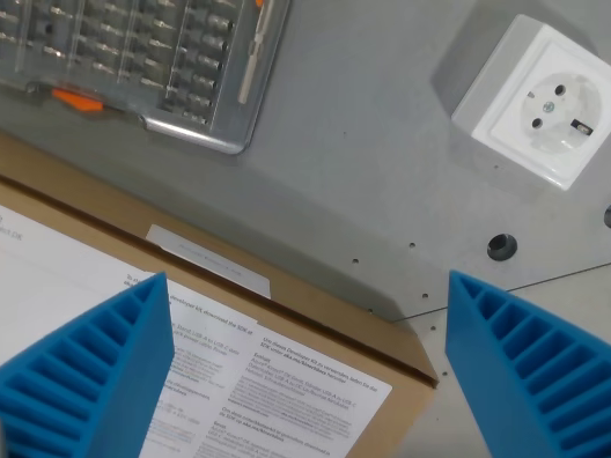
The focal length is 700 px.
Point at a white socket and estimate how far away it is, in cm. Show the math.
Pixel: (545, 101)
Endpoints: (486, 65), (603, 141)
Span in the image = sqrt((603 - 486)^2 + (141 - 65)^2) = 140 px
True span: about 7.3 cm
Distance from the camera = focal length * true span / span in the image = 700 * 7.3 / 140 = 36.5 cm
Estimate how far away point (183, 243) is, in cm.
38.7
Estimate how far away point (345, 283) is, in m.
0.44
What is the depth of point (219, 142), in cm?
38.5
